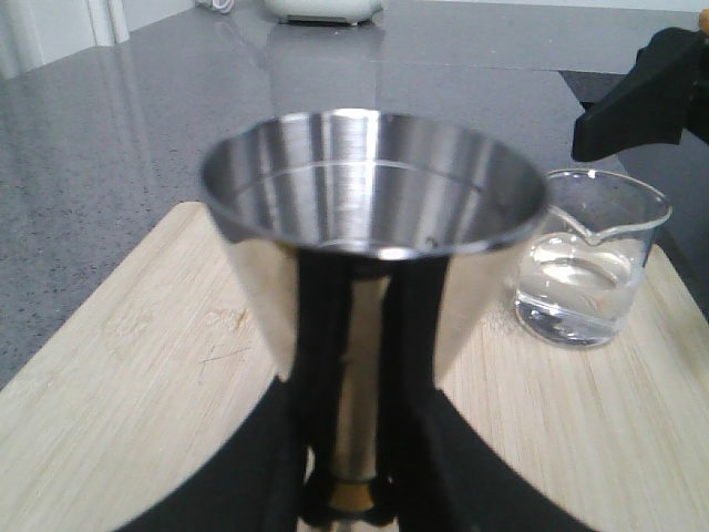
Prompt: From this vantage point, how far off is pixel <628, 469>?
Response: approximately 0.178 m

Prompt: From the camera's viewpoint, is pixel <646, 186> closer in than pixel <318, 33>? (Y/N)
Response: Y

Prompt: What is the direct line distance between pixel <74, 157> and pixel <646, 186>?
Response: approximately 0.398 m

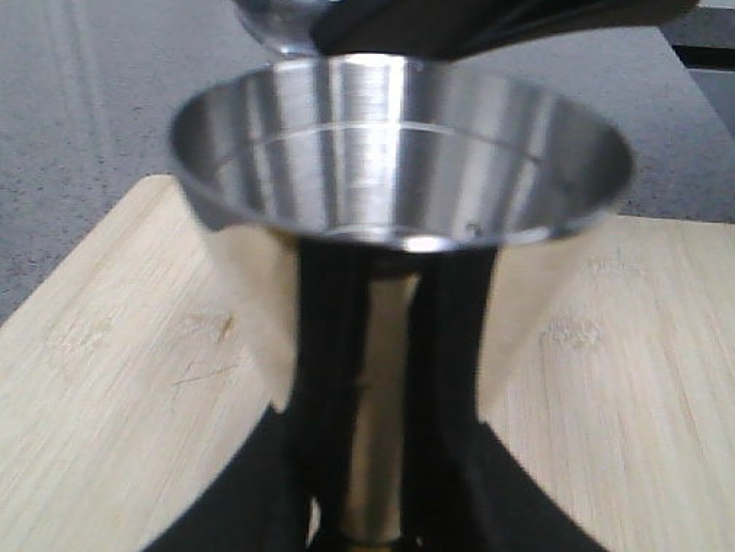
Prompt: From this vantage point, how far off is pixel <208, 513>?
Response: approximately 0.071 m

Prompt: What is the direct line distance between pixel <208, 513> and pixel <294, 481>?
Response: approximately 0.013 m

